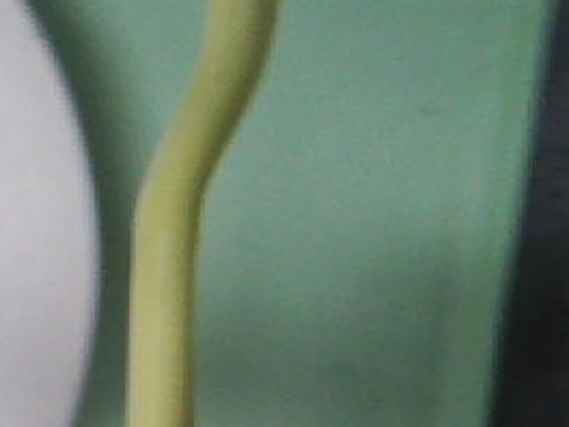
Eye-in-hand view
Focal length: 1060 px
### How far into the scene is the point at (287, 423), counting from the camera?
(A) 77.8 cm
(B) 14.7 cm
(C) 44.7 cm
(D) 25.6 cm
D

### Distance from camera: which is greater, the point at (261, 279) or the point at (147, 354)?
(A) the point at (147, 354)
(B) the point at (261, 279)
B

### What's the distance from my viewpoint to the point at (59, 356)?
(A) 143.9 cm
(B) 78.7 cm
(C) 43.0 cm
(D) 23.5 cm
D

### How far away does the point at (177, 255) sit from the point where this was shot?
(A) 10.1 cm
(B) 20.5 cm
A

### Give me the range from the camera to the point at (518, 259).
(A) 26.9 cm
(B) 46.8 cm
A

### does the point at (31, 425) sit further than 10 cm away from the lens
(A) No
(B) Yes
B

